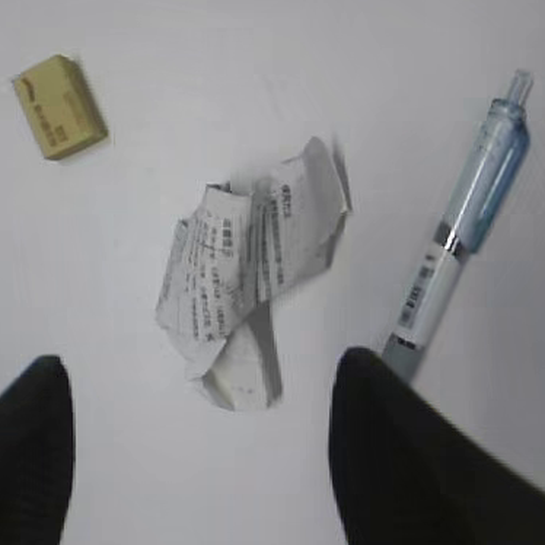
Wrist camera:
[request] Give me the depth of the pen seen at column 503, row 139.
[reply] Its depth is about 22.2 centimeters.
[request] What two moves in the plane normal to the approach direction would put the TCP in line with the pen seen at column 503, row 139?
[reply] 9.5 centimeters to the right and 1.4 centimeters up, roughly.
